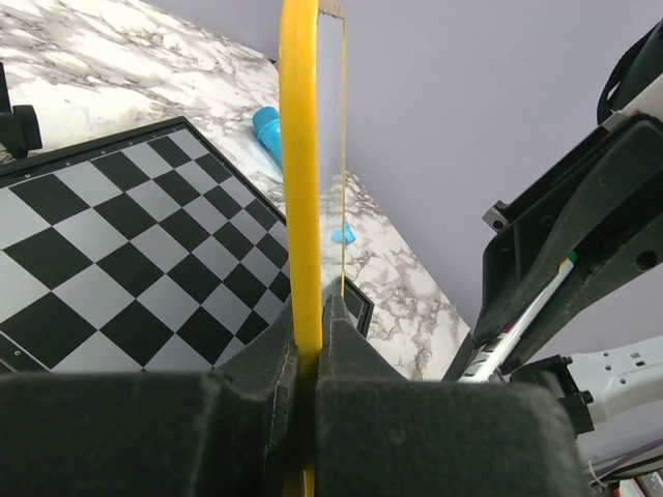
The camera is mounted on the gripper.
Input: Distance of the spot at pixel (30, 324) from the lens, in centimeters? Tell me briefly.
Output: The depth of the spot at pixel (30, 324) is 22.1 centimeters.
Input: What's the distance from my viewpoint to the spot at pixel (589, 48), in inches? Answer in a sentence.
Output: Looking through the camera, the spot at pixel (589, 48) is about 24.9 inches away.
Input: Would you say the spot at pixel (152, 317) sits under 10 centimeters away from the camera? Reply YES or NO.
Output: NO
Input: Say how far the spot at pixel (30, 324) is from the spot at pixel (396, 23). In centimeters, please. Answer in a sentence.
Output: The estimated distance from the spot at pixel (396, 23) to the spot at pixel (30, 324) is 78.5 centimeters.
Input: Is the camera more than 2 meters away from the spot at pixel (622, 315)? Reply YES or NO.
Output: NO
